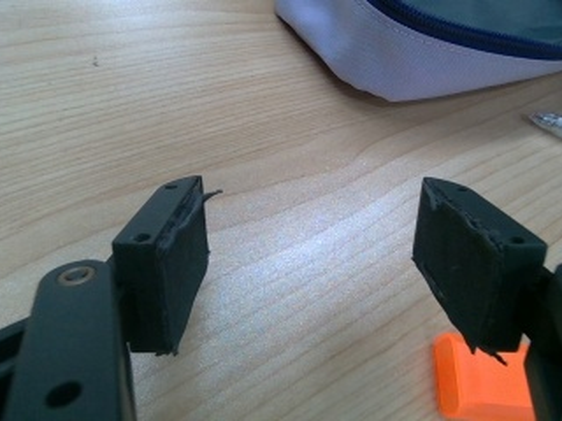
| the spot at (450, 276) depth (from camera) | 8.8 centimetres |
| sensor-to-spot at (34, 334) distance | 5.8 centimetres |
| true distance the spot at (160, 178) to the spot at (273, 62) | 8.4 centimetres |
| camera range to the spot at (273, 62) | 18.3 centimetres |
